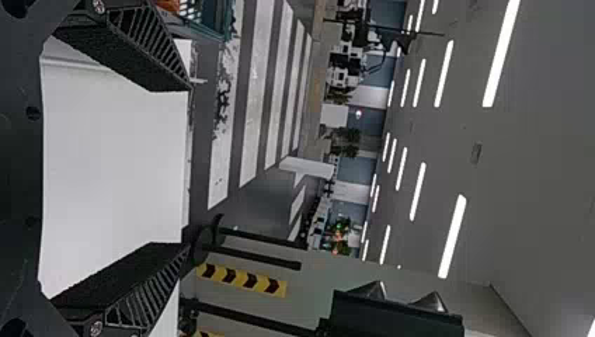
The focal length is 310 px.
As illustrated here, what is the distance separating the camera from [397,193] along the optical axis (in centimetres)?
837.2

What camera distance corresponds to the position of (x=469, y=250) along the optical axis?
3540 millimetres

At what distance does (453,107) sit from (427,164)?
1408mm

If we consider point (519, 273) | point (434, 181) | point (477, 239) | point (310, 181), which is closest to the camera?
point (519, 273)

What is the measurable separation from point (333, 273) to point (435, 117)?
4.440 m

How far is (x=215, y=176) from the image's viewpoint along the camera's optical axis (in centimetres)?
270.7

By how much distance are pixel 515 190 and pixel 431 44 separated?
225.06 inches

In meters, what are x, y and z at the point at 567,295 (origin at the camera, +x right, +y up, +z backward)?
(1.819, -0.867, -2.036)

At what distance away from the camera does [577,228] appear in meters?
2.051

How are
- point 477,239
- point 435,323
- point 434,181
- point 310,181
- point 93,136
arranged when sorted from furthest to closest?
point 310,181 > point 434,181 > point 477,239 > point 435,323 > point 93,136

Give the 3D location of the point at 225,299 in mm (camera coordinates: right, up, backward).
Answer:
(-625, -1147, -2617)

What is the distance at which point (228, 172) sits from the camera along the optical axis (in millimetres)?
2958

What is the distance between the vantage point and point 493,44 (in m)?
3.905

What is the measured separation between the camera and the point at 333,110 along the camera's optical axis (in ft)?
28.793

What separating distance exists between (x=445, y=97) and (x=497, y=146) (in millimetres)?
2529

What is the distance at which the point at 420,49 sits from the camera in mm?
8645

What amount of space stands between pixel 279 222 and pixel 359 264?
124.97 inches

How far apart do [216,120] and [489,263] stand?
9.837 ft

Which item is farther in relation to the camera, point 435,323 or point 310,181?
point 310,181

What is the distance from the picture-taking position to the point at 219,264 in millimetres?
2705

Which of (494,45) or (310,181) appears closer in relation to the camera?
(494,45)

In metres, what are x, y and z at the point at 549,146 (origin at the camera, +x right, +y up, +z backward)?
(2.070, 0.167, -2.478)

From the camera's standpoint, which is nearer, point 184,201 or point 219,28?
point 219,28
